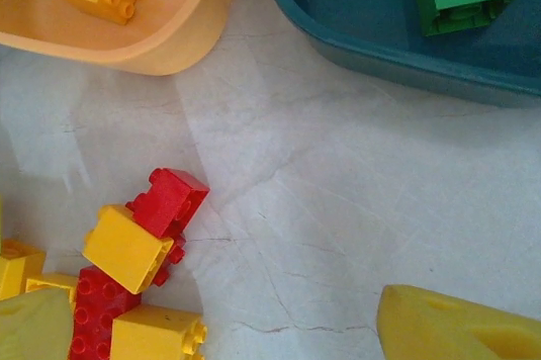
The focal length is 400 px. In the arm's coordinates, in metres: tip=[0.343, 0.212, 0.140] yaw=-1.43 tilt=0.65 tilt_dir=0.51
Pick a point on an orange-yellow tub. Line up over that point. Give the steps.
Orange-yellow tub: pixel (150, 55)
Spot straight below the gripper: (284, 255)
Offset right in the image: about -0.051 m
Offset up in the image: about 0.095 m
Image right, in the arm's axes = (cos(yaw), sin(yaw)) = (cos(-1.43), sin(-1.43)) = (0.140, -0.990)
Image up, in the arm's axes = (-sin(yaw), cos(yaw)) = (0.990, 0.140)
Move = offset right * image right + offset up * image up = -0.051 * (0.140, -0.990) + 0.095 * (0.990, 0.140) = (0.087, 0.064) m
Goal = tip + move = (0.343, 0.212) + (0.087, 0.064) = (0.430, 0.276) m
Distance to move = sqrt(0.087^2 + 0.064^2) = 0.108 m
Lined up to begin with (within 0.02 m)? 0.108 >= 0.02, so no
